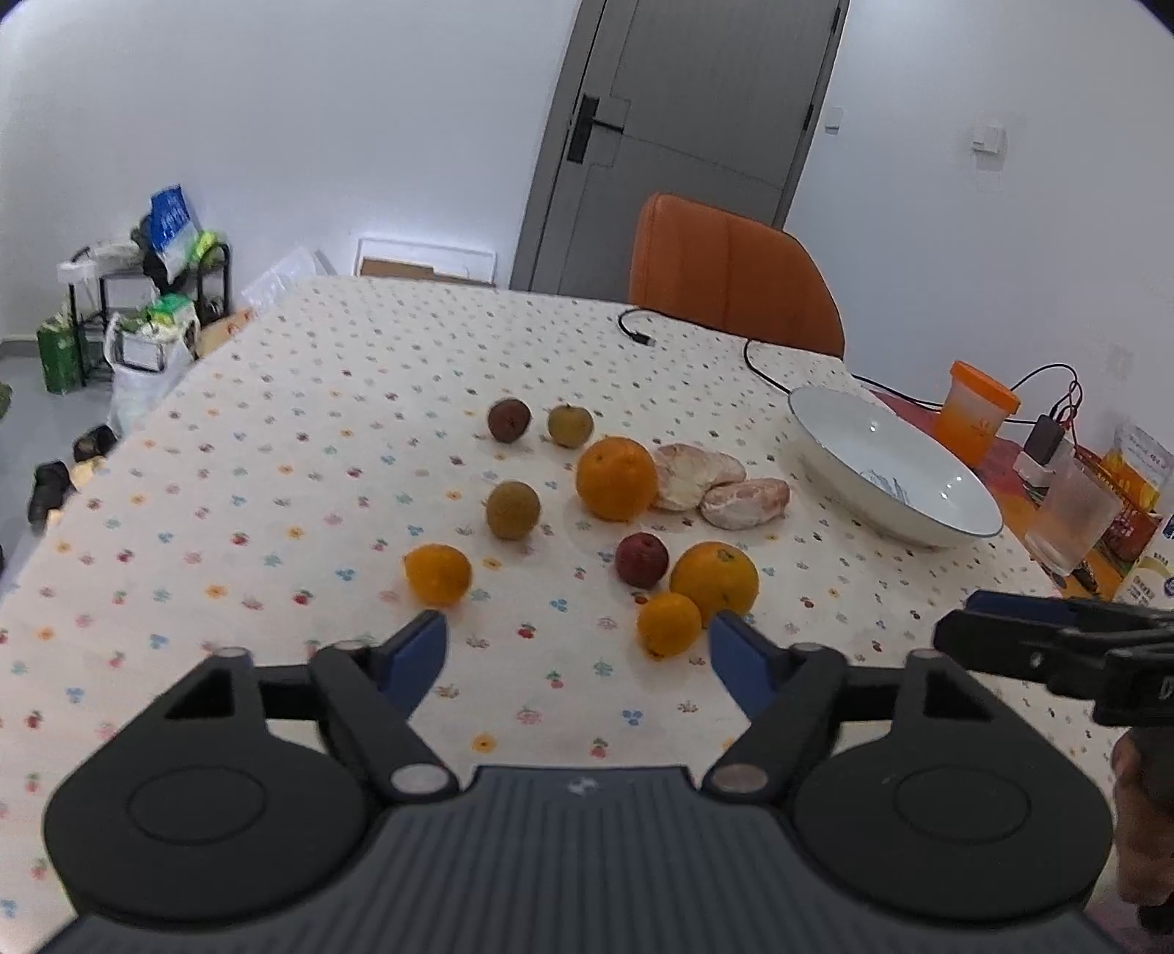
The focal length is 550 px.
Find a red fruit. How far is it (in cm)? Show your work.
Position in the image: (640, 560)
Edges: (628, 586), (654, 535)
Apparent size = √((654 − 628)² + (586 − 535)²) = 57 px
Real size ≈ 2.5 cm
Distance from the camera = focal length × real size ÷ apparent size = 550 × 2.5 ÷ 57 = 24.1 cm
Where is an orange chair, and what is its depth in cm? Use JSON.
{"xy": [731, 276], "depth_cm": 81.8}
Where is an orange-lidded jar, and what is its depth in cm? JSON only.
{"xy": [976, 419], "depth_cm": 52.2}
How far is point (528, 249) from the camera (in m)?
1.671
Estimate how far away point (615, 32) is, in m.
1.267
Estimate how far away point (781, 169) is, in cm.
160.1
